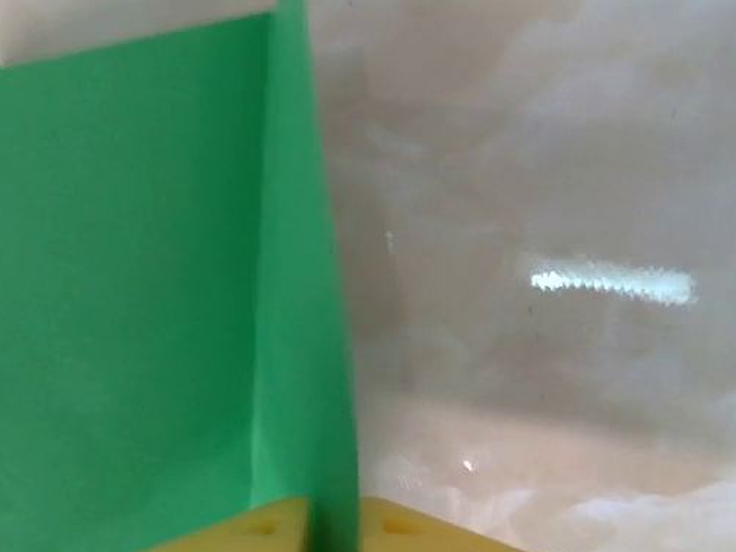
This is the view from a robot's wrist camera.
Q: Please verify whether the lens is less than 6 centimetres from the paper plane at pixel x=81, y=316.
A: no
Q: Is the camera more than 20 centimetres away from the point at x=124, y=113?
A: no
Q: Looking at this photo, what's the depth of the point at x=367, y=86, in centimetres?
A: Maybe 11 centimetres.
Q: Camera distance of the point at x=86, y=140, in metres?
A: Roughly 0.09 metres.
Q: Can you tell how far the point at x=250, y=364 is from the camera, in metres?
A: I'd say 0.12 metres.
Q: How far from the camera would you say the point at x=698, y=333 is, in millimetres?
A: Somewhere near 112 millimetres.
